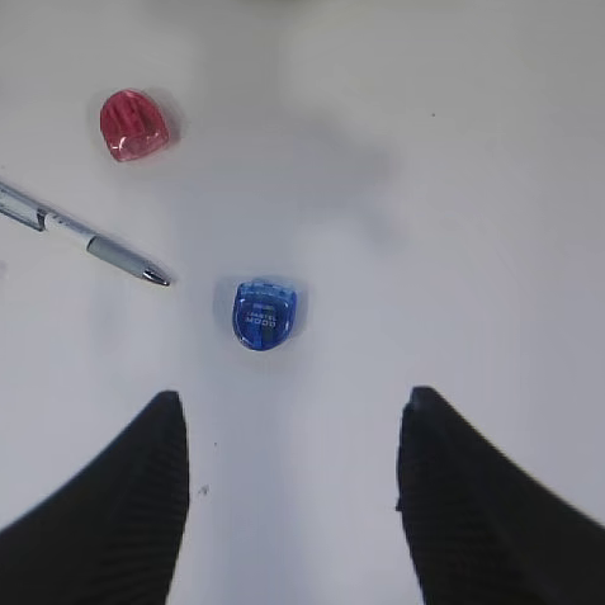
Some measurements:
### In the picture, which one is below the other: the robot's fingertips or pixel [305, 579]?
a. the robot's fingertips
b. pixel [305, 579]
b

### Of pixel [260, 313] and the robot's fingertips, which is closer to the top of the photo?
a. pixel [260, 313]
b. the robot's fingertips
a

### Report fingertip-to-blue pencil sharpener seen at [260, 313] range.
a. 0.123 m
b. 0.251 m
b

